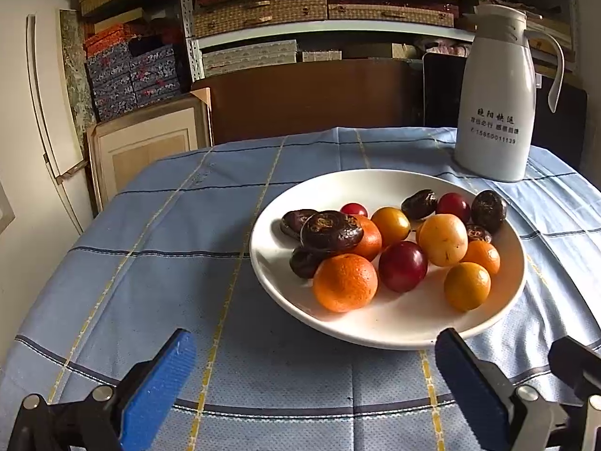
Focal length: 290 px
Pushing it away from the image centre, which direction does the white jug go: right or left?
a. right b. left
a.

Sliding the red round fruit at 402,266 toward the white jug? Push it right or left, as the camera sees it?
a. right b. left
a.

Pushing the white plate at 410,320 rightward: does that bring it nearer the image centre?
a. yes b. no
b.

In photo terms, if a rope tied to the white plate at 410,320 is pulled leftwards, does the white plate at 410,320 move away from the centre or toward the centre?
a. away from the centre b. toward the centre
b.

